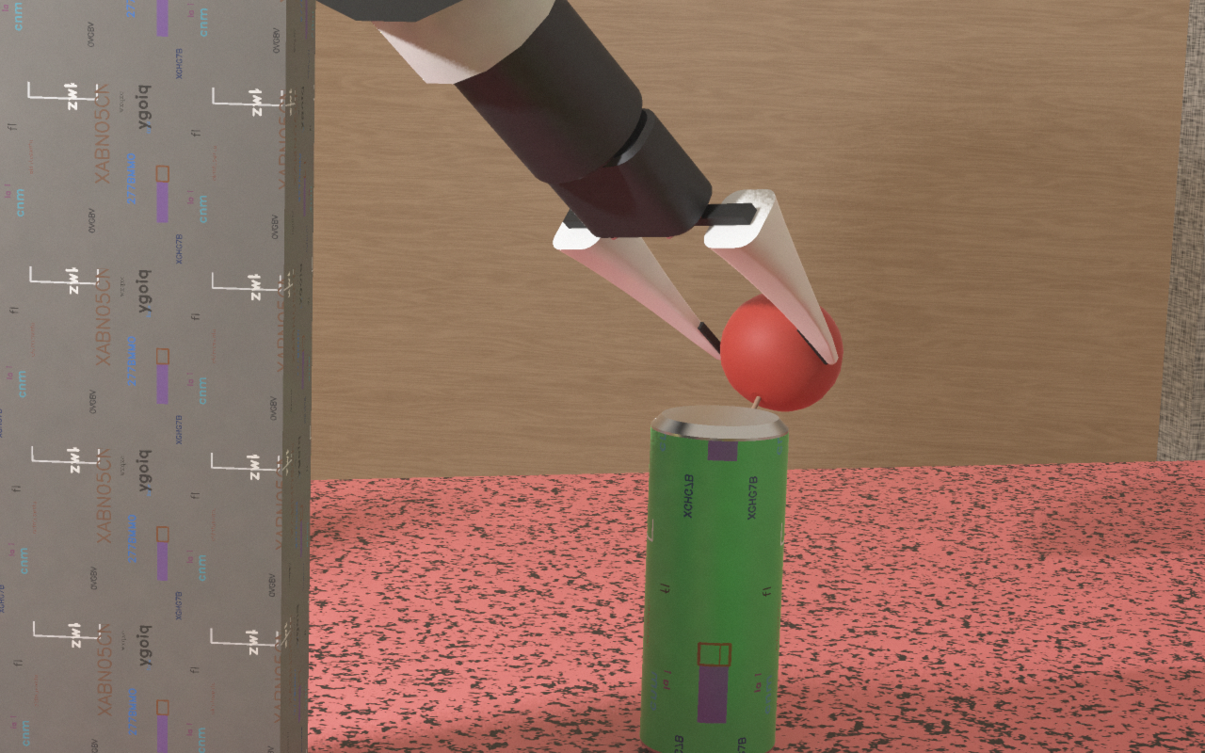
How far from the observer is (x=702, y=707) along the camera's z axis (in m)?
0.847

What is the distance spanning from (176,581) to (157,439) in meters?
0.045

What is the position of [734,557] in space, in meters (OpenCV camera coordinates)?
(0.050, 0.068, 0.838)

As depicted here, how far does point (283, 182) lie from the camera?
663 millimetres

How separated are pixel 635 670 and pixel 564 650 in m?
0.042

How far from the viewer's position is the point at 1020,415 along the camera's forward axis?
10.692 feet

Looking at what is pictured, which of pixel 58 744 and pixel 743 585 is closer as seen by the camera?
pixel 58 744

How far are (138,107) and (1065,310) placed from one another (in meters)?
2.690

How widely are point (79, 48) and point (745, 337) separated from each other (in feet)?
1.535

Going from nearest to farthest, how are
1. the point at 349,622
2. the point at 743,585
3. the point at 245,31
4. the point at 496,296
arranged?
the point at 245,31, the point at 743,585, the point at 349,622, the point at 496,296

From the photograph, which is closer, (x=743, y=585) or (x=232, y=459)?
(x=232, y=459)

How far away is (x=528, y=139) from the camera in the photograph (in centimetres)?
94.8

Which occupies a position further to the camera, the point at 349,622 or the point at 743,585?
the point at 349,622

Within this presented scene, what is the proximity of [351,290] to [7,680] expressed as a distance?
2.689m

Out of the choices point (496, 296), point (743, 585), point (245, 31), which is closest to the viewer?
point (245, 31)

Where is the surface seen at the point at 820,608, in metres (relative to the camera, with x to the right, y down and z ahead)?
(0.107, 0.114, 1.095)

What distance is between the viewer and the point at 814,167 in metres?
3.243

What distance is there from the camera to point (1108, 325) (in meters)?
3.222

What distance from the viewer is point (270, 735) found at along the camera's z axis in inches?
27.20

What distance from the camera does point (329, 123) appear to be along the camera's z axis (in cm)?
332.9

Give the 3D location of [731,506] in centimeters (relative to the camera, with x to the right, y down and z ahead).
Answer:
(4.8, 4.9, 83.4)

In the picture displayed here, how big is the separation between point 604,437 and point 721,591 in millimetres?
2508

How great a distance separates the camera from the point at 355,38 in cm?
330.4
